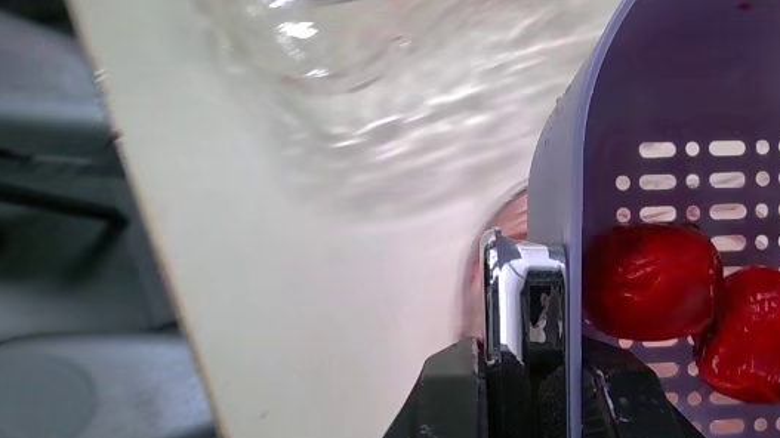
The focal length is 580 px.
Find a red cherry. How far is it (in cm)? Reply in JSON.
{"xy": [653, 275], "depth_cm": 10.0}
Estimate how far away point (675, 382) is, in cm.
12.6
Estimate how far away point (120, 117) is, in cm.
23.8
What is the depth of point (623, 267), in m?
0.10
